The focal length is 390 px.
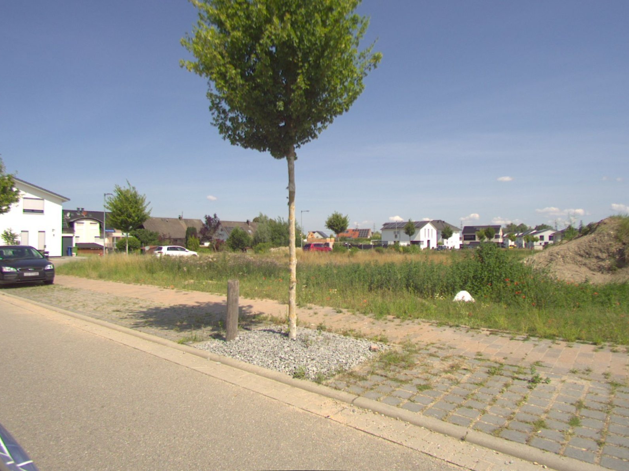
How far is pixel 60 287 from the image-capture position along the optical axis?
1390 centimetres

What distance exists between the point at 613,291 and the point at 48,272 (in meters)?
16.8

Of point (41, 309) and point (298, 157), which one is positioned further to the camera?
point (41, 309)

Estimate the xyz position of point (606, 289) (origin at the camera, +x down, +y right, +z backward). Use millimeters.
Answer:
(1156, 6399, -8779)

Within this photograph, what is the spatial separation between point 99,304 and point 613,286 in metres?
11.7

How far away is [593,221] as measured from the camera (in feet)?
37.4

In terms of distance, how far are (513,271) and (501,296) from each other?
2.28ft

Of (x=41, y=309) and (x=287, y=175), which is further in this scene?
(x=41, y=309)

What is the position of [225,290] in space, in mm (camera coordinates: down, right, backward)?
(1594, -2648, -11645)

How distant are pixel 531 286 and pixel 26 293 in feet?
47.6

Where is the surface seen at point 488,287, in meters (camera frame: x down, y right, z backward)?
(1.05, 3.61, -8.27)

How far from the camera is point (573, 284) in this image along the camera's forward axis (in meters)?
8.33

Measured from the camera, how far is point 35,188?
119 feet

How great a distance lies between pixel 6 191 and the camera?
18571mm

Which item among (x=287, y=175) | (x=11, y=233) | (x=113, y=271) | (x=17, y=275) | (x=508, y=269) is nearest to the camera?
(x=287, y=175)

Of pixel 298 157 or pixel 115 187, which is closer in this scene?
pixel 298 157

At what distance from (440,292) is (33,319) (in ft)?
28.3

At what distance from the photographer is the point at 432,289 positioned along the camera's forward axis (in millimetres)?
9095

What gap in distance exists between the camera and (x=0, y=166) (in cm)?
1864

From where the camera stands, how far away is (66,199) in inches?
1499

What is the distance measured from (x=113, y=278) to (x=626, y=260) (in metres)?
16.8

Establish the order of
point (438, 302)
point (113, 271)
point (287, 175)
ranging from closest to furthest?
1. point (287, 175)
2. point (438, 302)
3. point (113, 271)

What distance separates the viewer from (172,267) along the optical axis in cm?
1844
